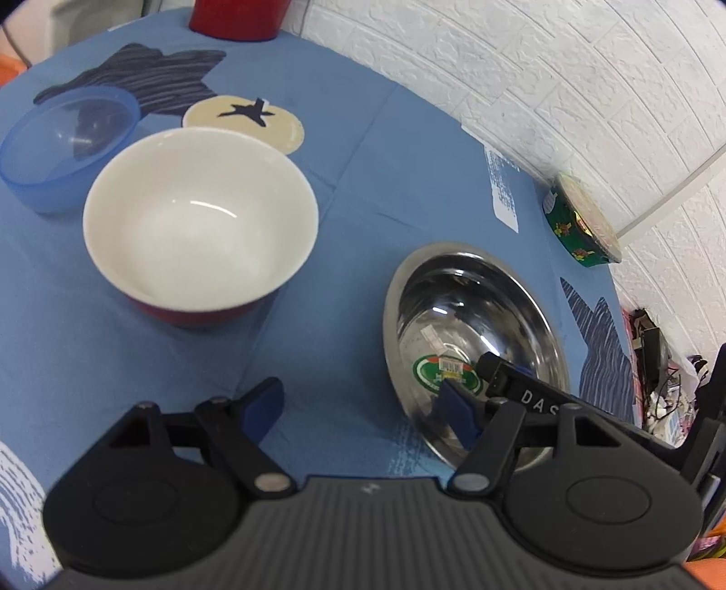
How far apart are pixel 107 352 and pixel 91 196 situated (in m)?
0.075

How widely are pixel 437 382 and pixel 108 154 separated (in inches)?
9.45

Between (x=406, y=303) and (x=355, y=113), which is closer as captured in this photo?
(x=406, y=303)

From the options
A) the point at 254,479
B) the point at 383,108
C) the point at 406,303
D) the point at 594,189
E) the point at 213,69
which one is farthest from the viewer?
the point at 594,189

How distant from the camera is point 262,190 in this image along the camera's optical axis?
0.548 ft

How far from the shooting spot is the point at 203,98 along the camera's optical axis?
238mm

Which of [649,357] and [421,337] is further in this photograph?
[649,357]

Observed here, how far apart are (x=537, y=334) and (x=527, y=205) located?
27.5 centimetres

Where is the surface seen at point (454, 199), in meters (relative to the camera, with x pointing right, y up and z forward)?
(0.082, 0.105, 0.331)

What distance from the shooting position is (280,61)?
1.076 feet

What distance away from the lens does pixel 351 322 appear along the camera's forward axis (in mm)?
204

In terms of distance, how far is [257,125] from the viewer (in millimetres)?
250

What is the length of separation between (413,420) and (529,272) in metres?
0.259

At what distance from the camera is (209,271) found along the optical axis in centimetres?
16.7

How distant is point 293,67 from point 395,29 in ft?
0.570

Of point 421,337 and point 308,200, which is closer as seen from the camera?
point 308,200

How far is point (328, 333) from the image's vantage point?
0.193 meters

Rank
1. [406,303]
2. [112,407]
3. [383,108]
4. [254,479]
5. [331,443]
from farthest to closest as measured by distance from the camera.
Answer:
[383,108] → [406,303] → [331,443] → [112,407] → [254,479]

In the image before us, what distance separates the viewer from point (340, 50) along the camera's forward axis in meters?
0.413

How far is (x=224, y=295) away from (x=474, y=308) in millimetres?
164

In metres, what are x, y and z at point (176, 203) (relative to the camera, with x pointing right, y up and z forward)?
(-0.110, 0.055, 0.160)

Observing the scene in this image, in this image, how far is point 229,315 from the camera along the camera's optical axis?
132mm

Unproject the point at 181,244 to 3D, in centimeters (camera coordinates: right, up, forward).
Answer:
(-10.6, 3.1, 16.3)
